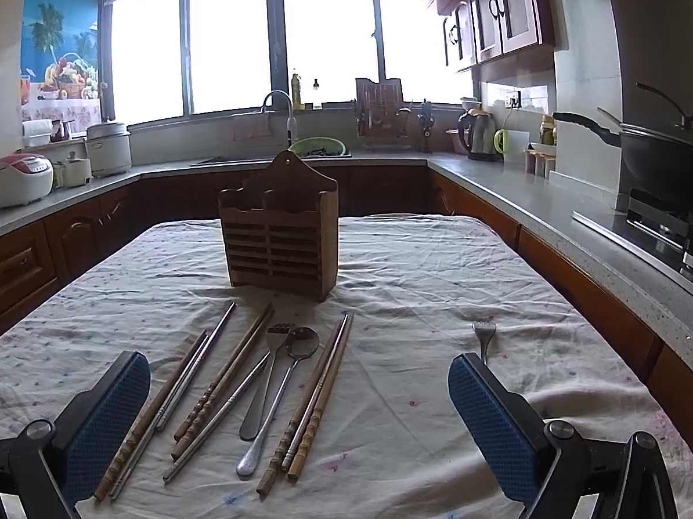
**Question:** Suppose the kettle seen at (x=475, y=125) gets carried past the wooden chopstick seen at (x=269, y=476) to its far side. Would it go right or left across the image?
a) left
b) right
**Answer:** a

**Question:** After rotating the frame by 180°, which direction from the kettle seen at (x=475, y=125), right or left, would you look to find the wooden chopstick seen at (x=269, y=476)?
a) left
b) right
**Answer:** b

**Question:** If depth is the z coordinate along the optical axis, pointing away from the lens, is the depth of the wooden chopstick seen at (x=269, y=476) higher than that of the spoon seen at (x=301, y=345)?
a) no
b) yes
**Answer:** a

